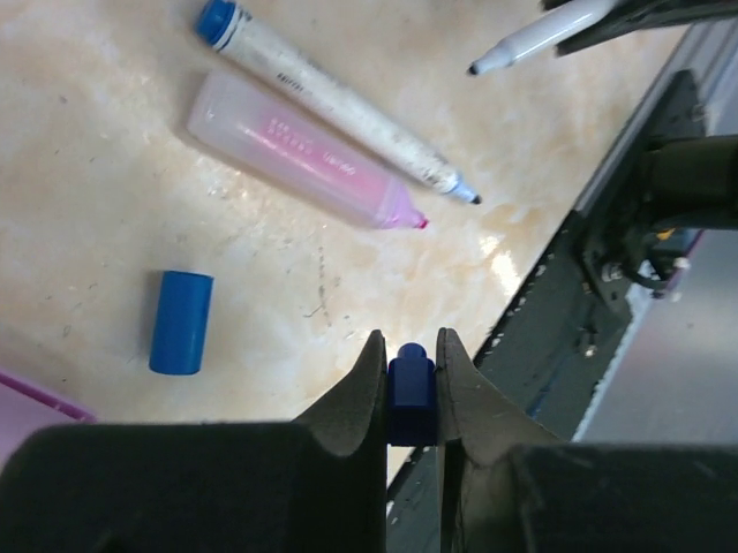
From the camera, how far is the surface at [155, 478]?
0.034 m
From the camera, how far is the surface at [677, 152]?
0.309 m
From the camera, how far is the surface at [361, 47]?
0.196 m
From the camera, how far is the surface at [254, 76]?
0.173 m
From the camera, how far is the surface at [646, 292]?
0.369 m
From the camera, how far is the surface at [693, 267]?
0.418 m
